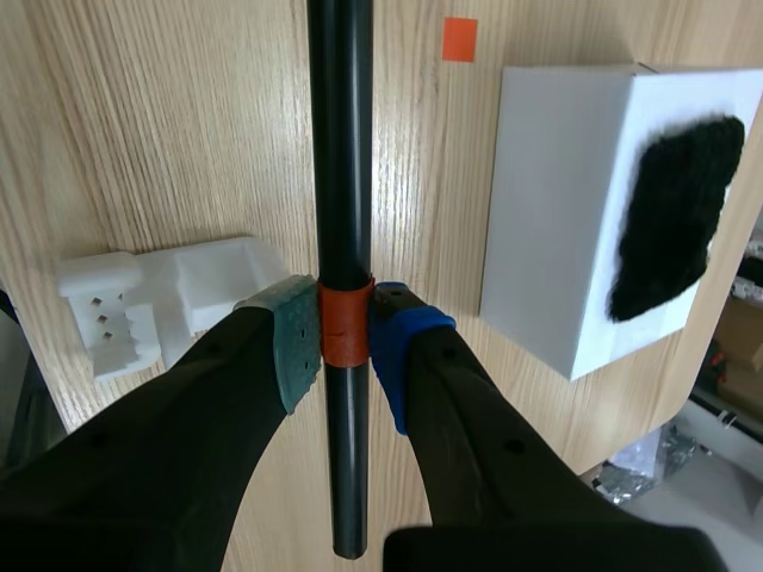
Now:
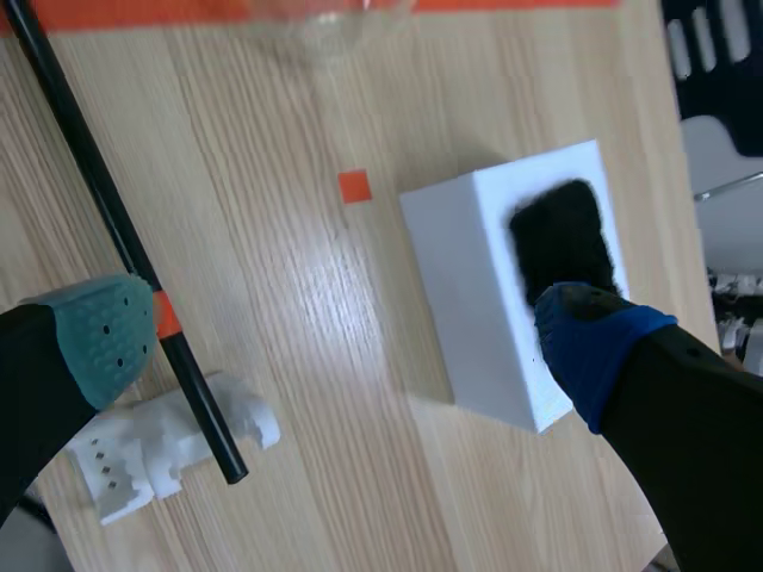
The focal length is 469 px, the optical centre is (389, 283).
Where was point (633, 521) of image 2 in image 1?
[583, 444]
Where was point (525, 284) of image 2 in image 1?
[625, 228]
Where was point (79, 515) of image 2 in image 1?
[67, 359]
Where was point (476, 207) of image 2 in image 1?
[617, 122]
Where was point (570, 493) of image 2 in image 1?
[544, 415]
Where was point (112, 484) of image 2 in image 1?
[107, 335]
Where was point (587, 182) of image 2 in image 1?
[741, 126]
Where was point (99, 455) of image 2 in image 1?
[96, 301]
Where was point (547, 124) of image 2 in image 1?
[691, 22]
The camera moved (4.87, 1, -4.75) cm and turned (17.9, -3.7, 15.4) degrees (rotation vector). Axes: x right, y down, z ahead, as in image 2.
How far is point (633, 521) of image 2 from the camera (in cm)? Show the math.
Same point in image 1: (583, 444)
Lens distortion: small
Corrected for the turn = (583, 444) rotated by (-17.9, 3.7, -15.4) degrees = (720, 563)
Parallax in x = 720 - 633 = 87 px
Pixels from centre = 720 - 389 = 331 px
Depth = (focal length * move right - pixels from centre * move ahead) / parallax = (469 * 4.87 - 331 * (-4.75)) / 87 = (2284.03 - (-1572.25)) / 87 = 3856.28 / 87 = 44.3 cm
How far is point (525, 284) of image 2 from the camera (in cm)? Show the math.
Same point in image 1: (625, 228)
Lens distortion: small
Corrected for the turn = (625, 228) rotated by (-17.9, 3.7, -15.4) degrees = (658, 308)
Parallax in x = 658 - 525 = 133 px
Pixels from centre = 658 - 389 = 269 px
Depth = (focal length * move right - pixels from centre * move ahead) / parallax = (469 * 4.87 - 269 * (-4.75)) / 133 = (2284.03 - (-1277.75)) / 133 = 3561.78 / 133 = 26.8 cm
